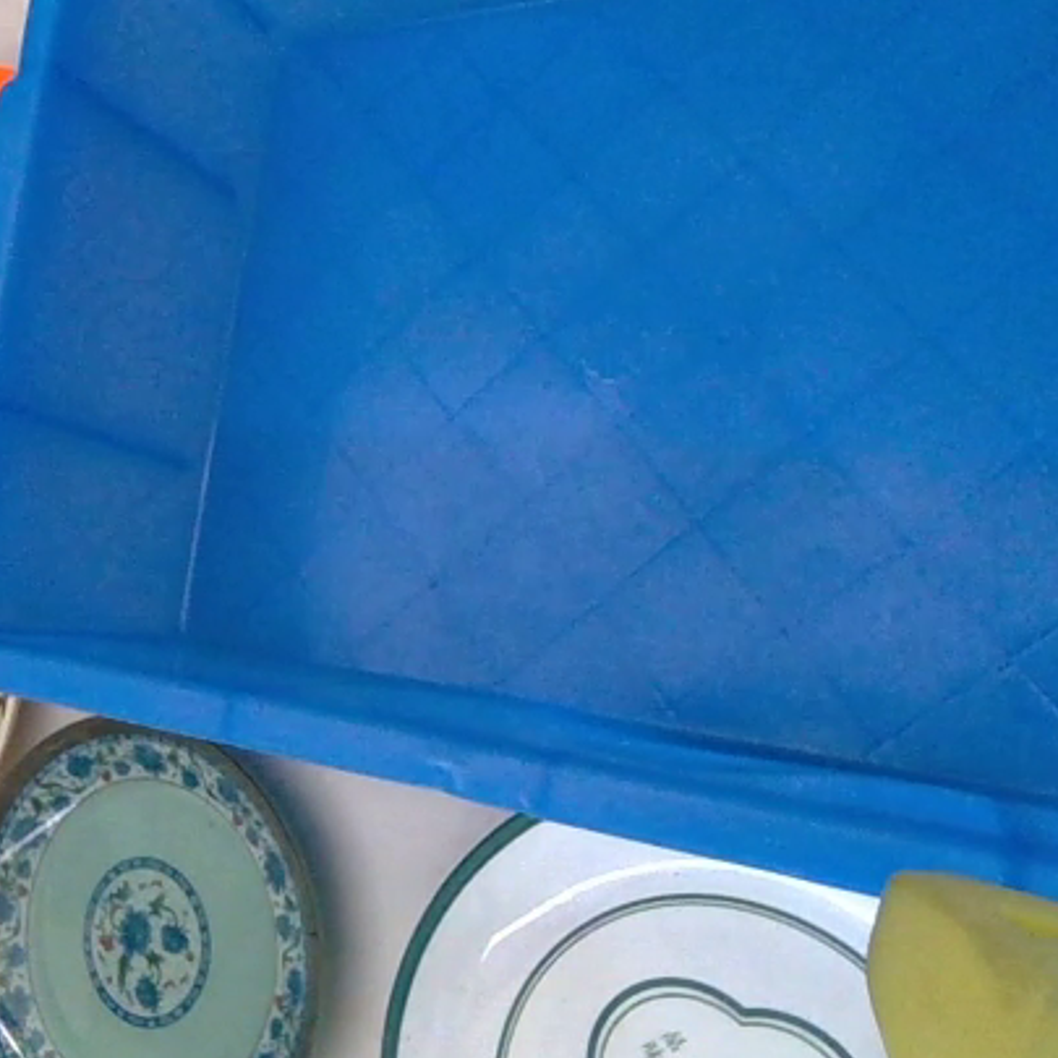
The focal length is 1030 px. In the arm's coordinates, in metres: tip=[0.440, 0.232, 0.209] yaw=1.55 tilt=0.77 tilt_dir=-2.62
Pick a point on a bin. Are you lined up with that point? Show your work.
Bin: pixel (620, 400)
Where the gripper would land, going straight down: (662, 836)
Gap right in the picture ≈ -0.028 m
Gap up in the picture ≈ 0.109 m
Picture right, in the arm's axes = (cos(yaw), sin(yaw)) = (cos(1.55), sin(1.55)) = (0.021, 1.000)
Picture up, in the arm's axes = (-sin(yaw), cos(yaw)) = (-1.000, 0.021)
Move = gap right × picture right + gap up × picture up = -0.028 × (0.021, 1.000) + 0.109 × (-1.000, 0.021) = (-0.110, -0.026) m
Goal = tip + move = (0.440, 0.232) + (-0.110, -0.026) = (0.330, 0.206) m
Distance to move = √((-0.110)² + (-0.026)²) = 0.113 m
Lined up (within 0.02 m)? 0.113 ≥ 0.02, so no
